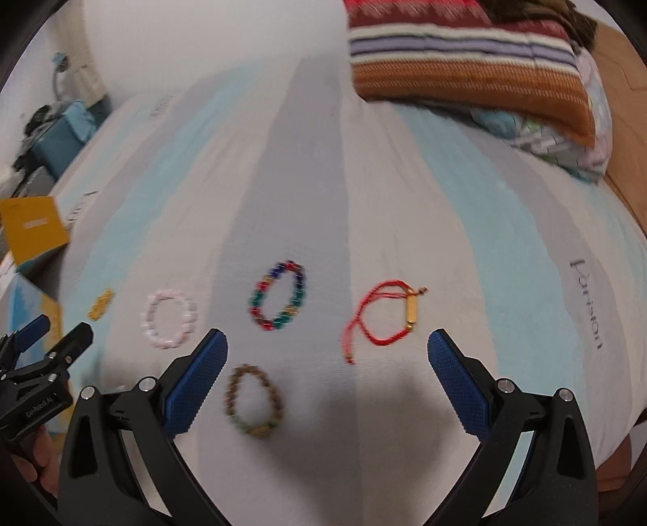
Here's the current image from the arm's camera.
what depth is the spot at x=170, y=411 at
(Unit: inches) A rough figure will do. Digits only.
2
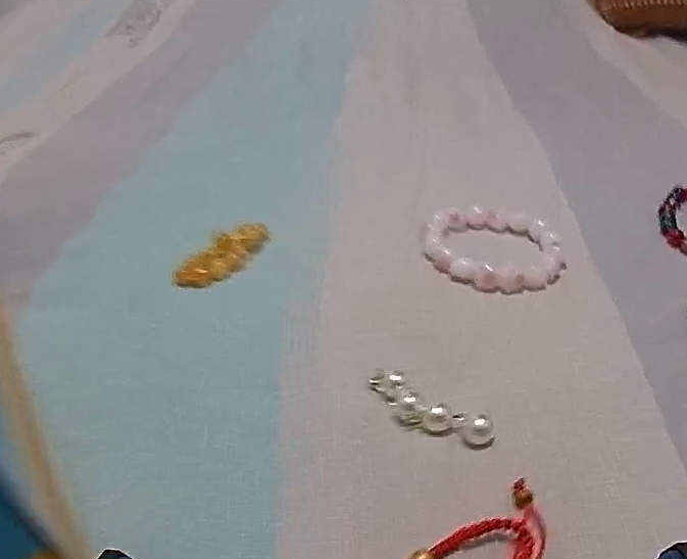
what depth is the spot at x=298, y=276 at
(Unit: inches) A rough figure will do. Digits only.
12
